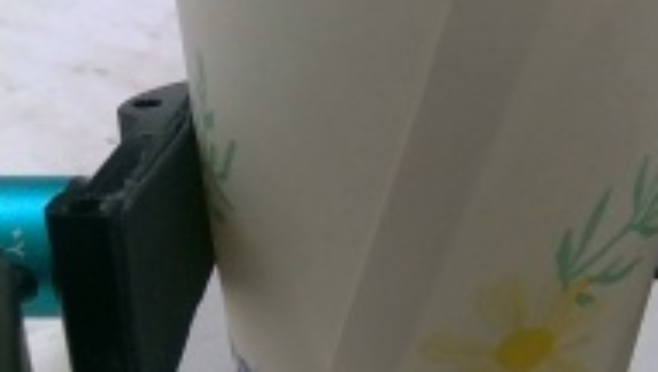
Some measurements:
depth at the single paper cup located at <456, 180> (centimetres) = 6.8
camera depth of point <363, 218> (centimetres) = 7.3
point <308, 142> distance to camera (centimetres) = 7.2
